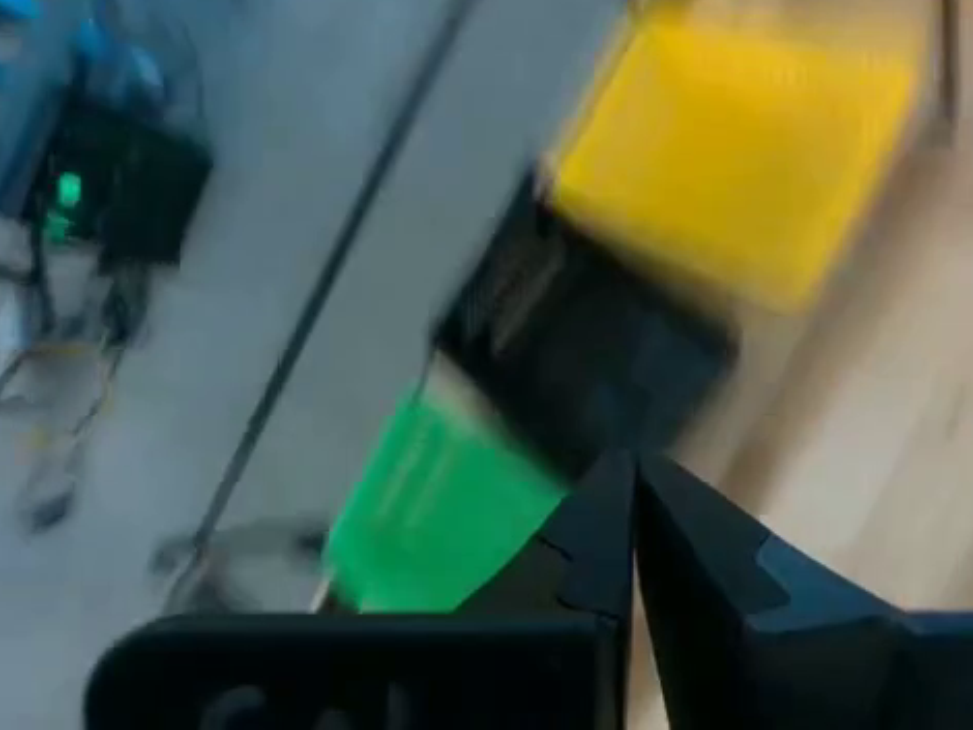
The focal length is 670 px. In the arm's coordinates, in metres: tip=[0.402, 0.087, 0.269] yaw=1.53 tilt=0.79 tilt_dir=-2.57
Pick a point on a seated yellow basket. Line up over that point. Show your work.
Seated yellow basket: pixel (733, 143)
Where the gripper would land: (865, 528)
Gap right in the picture ≈ -0.031 m
Gap up in the picture ≈ 0.188 m
Picture right, in the arm's axes = (cos(yaw), sin(yaw)) = (cos(1.53), sin(1.53)) = (0.041, 0.999)
Picture up, in the arm's axes = (-sin(yaw), cos(yaw)) = (-0.999, 0.041)
Move = gap right × picture right + gap up × picture up = -0.031 × (0.041, 0.999) + 0.188 × (-0.999, 0.041) = (-0.189, -0.023) m
Target = tip + move = (0.402, 0.087) + (-0.189, -0.023) = (0.213, 0.064) m
Length of the move = √((-0.189)² + (-0.023)²) = 0.190 m
Already lined up (within 0.02 m)? 0.190 ≥ 0.02, so no
